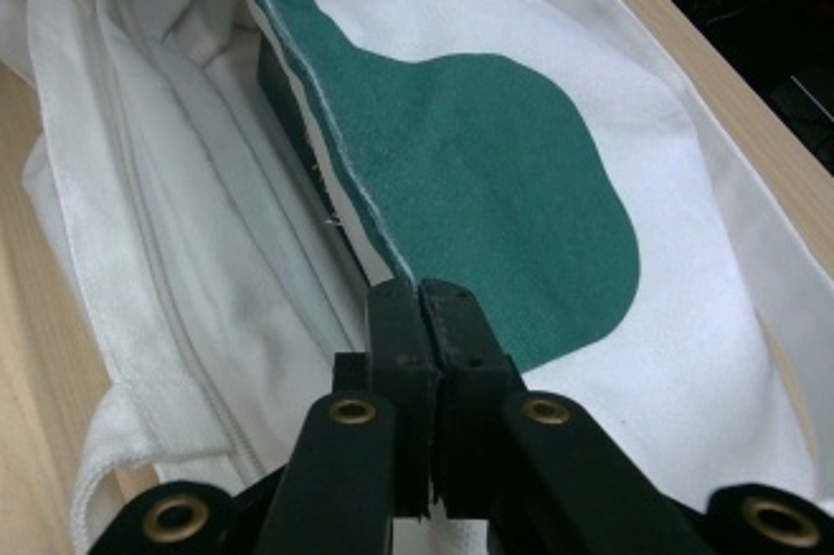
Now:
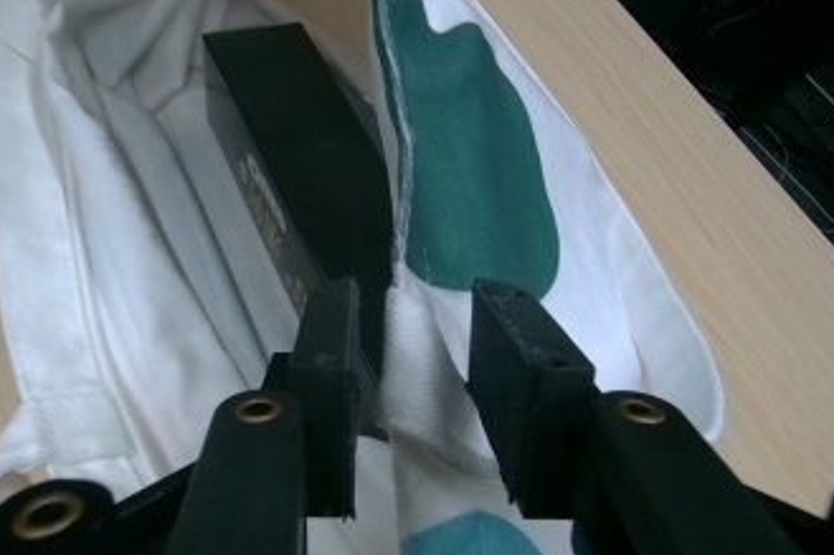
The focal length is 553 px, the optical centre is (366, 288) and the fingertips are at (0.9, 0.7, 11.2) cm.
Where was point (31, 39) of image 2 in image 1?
out of view
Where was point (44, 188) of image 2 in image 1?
[101, 139]
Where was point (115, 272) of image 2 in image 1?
[184, 240]
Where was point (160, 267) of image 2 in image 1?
[238, 235]
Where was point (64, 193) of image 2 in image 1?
[119, 149]
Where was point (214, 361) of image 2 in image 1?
[299, 344]
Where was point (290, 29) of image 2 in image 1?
out of view
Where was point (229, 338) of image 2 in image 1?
[310, 317]
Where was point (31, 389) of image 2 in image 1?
[121, 368]
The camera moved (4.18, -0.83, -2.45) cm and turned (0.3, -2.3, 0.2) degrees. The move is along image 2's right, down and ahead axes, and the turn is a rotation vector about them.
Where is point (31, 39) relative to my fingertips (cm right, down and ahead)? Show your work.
Match in image 1: out of view, so can't triangulate
Depth by eye ≈ 22.3 cm
Right of the camera ≈ -13.7 cm
Down from the camera ≈ -10.2 cm
From the fingertips = (right, down, depth) − fingertips = (-13.7, -10.2, 22.3) − (0.9, 0.7, 11.2) = (-14.6, -10.9, 11.1) cm
Between the fingers? no
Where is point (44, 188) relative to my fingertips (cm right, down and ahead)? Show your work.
Match in image 1: (101, 139)
Lens distortion: small
With the camera's turn undone = (101, 139) rotated by (-0.3, 2.3, -0.2) degrees = (128, 146)
Shift in x = 128 − 44 = 84 px
Pixels from centre = 128 − 366 = -238 px
Depth = (focal length × move right − pixels from centre × move ahead) / shift = (553 × 4.18 − (-238) × (-2.45)) / 84 = (2311.54 − 583.1) / 84 = 1728.44 / 84 = 20.6 cm
Right of the camera = (x − centre x) × depth / focal length = (44 − 366) × 20.6 / 553 = -12.0 cm
Down from the camera = (y − centre y) × depth / focal length = (188 − 288) × 20.6 / 553 = -3.7 cm
From the fingertips = (right, down, depth) − fingertips = (-12.0, -3.7, 20.6) − (0.9, 0.7, 11.2) = (-12.9, -4.4, 9.4) cm
Between the fingers? no
